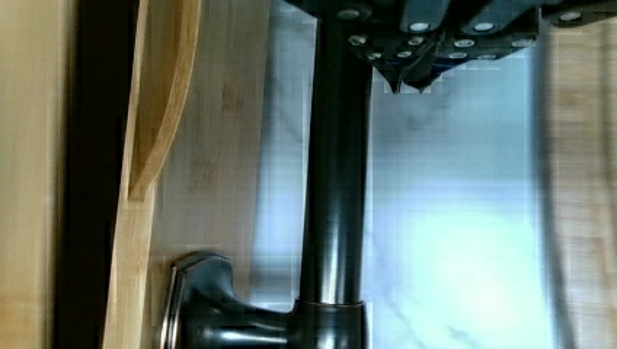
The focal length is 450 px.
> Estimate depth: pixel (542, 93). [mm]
231 millimetres.
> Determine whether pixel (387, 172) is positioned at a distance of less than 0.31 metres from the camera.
Yes.
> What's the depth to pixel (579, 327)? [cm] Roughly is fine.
22 centimetres.
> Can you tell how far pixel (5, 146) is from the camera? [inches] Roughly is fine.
6 inches.
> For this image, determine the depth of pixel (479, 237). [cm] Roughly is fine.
23 centimetres.
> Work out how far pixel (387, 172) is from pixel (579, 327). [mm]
118 millimetres.
